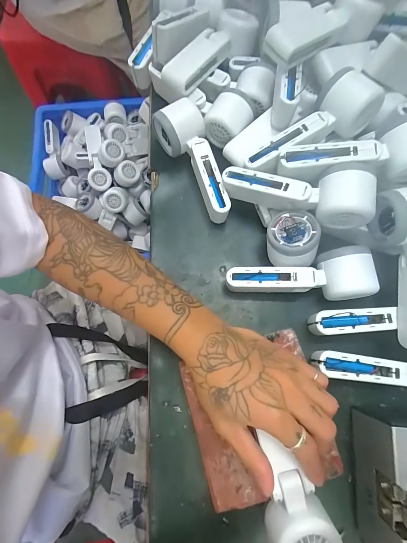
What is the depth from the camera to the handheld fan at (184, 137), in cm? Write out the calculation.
Edge pixels: (168, 105), (226, 220)
Real size across the view ≈ 16.7 cm
Apparent size = √((226 - 168)² + (220 - 105)²) = 129 px
Focal length ≈ 290 px
Distance from the camera = focal length · real size / apparent size = 290 · 16.7 / 129 = 37.5 cm
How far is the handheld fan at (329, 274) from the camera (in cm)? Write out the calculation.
Edge pixels: (228, 289), (374, 263)
Real size across the view ≈ 17.4 cm
Apparent size = √((374 - 228)² + (289 - 263)²) = 148 px
Distance from the camera = focal length · real size / apparent size = 290 · 17.4 / 148 = 34.1 cm
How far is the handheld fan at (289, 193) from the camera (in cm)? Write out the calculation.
Edge pixels: (228, 195), (376, 199)
Real size across the view ≈ 16.9 cm
Apparent size = √((376 - 228)² + (199 - 195)²) = 148 px
Distance from the camera = focal length · real size / apparent size = 290 · 16.9 / 148 = 33.1 cm
